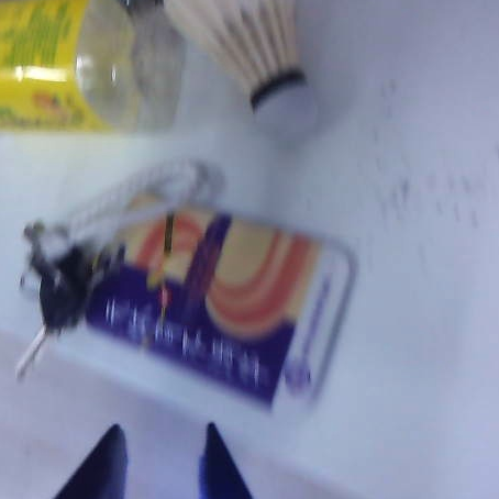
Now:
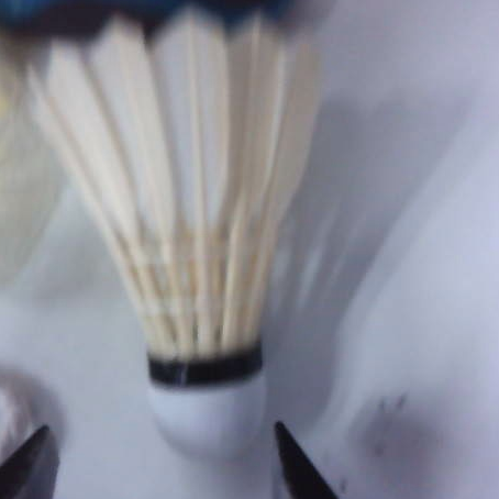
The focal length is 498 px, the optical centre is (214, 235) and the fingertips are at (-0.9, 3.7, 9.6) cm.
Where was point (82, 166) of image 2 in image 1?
[196, 9]
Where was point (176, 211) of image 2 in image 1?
[240, 7]
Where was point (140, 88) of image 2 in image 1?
out of view
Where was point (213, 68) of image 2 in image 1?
out of view
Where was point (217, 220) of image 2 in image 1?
[260, 3]
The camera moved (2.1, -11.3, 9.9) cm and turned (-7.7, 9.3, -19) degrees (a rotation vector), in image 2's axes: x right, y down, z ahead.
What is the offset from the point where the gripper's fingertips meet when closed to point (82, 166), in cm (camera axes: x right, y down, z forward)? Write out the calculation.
In image 1: (196, 9)
Lens distortion: small
With the camera's turn undone = (196, 9) rotated by (7.7, -9.3, 19) degrees = (204, -85)
Shift in y = -85 - 166 = -251 px
Pixels from centre = -85 - 235 = -320 px
Depth = (focal length * move down - pixels from centre * move ahead) / shift = (498 * (-11.3) - (-320) * 9.9) / (-251) = (-5627.4 - (-3168)) / (-251) = -2459.4 / (-251) = 9.8 cm
Right of the camera = (x - centre x) * depth / focal length = (82 - 214) * 9.8 / 498 = -2.6 cm
Down from the camera = (y - centre y) * depth / focal length = (166 - 235) * 9.8 / 498 = -1.4 cm
From the fingertips = (right, down, depth) - fingertips = (-2.6, -1.4, 9.8) - (-0.9, 3.7, 9.6) = (-1.7, -5.1, 0.2) cm
If I closed now, would that point be between the fingertips? no
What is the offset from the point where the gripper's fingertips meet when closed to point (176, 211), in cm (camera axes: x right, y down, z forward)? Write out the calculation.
In image 1: (240, 7)
Lens distortion: small
With the camera's turn undone = (240, 7) rotated by (7.7, -9.3, 19) degrees = (249, -67)
Shift in y = -67 - 211 = -278 px
Pixels from centre = -67 - 235 = -302 px
Depth = (focal length * move down - pixels from centre * move ahead) / shift = (498 * (-11.3) - (-302) * 9.9) / (-278) = (-5627.4 - (-2989.8)) / (-278) = -2637.6 / (-278) = 9.5 cm
Right of the camera = (x - centre x) * depth / focal length = (176 - 214) * 9.5 / 498 = -0.7 cm
Down from the camera = (y - centre y) * depth / focal length = (211 - 235) * 9.5 / 498 = -0.5 cm
From the fingertips = (right, down, depth) - fingertips = (-0.7, -0.5, 9.5) - (-0.9, 3.7, 9.6) = (0.2, -4.2, -0.1) cm
If I closed now, would that point be between the fingertips? no
